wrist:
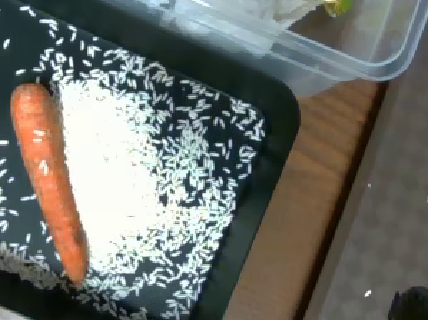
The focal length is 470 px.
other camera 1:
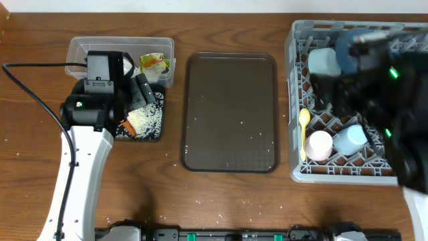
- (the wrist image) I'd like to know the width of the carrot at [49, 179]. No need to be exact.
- 2 cm
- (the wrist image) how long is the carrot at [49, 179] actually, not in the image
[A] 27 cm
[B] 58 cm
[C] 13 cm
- [C]
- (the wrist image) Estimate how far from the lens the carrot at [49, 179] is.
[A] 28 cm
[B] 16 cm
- [A]
